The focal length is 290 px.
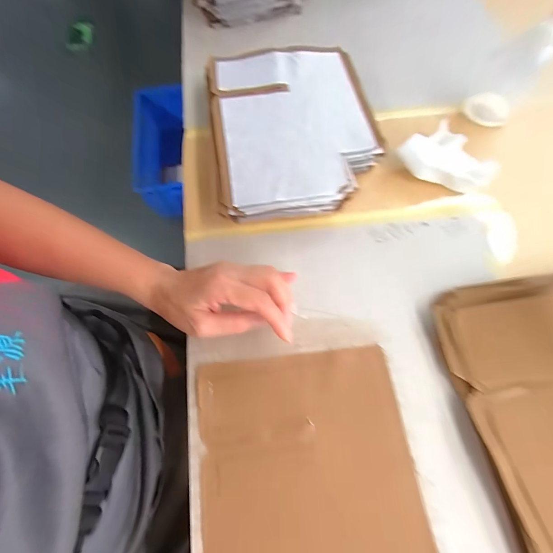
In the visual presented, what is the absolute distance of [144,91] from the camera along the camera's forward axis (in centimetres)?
113.9

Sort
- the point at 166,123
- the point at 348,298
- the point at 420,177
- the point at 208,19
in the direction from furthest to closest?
the point at 166,123, the point at 208,19, the point at 420,177, the point at 348,298

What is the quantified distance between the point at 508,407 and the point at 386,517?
146 mm

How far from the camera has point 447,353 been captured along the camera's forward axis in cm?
29.3

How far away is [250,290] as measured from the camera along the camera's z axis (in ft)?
0.862

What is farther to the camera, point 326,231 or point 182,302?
point 326,231

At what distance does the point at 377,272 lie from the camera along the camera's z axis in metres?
0.340

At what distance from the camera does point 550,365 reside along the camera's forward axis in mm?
264

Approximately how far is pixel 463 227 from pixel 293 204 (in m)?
0.208

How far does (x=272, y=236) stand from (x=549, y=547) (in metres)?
0.365

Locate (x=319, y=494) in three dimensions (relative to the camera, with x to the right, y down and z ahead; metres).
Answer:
(0.038, 0.194, 0.262)

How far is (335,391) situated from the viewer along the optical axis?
0.947 feet

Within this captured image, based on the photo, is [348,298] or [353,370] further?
[348,298]

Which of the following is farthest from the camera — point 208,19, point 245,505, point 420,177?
point 208,19

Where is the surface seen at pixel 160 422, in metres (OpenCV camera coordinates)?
(-0.127, 0.161, 0.323)

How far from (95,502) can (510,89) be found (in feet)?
2.099

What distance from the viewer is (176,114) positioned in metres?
1.104

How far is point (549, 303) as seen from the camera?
26.5cm

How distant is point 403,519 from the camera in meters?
0.251

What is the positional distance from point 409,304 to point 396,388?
9.0 cm

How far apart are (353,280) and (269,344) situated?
0.120 meters

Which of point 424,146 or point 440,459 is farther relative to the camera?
point 424,146

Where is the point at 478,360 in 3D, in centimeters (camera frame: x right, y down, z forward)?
(19.2, 8.0, 27.9)
